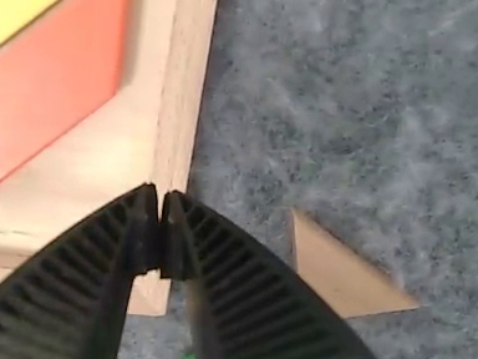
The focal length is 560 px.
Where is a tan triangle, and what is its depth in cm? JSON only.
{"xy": [340, 271], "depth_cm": 16.4}
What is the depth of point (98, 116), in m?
0.16
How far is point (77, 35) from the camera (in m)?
0.15
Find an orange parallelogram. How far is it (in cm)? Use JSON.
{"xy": [55, 71], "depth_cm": 15.2}
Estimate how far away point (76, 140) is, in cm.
16.0
